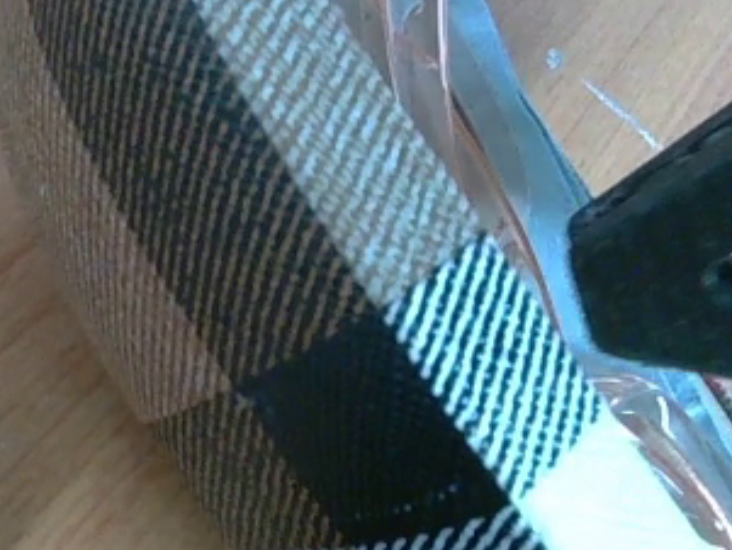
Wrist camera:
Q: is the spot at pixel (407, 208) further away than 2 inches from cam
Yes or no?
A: yes
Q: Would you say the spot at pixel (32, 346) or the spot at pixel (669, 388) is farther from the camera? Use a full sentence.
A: Of the spot at pixel (32, 346) and the spot at pixel (669, 388), the one sitting further away is the spot at pixel (669, 388).
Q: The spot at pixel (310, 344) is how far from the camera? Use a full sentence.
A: Seen from the camera, the spot at pixel (310, 344) lies at a depth of 3 inches.
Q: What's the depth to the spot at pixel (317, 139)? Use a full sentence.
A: The spot at pixel (317, 139) appears at a camera distance of 3 inches.
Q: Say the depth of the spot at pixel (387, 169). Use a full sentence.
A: The spot at pixel (387, 169) appears at a camera distance of 3 inches.
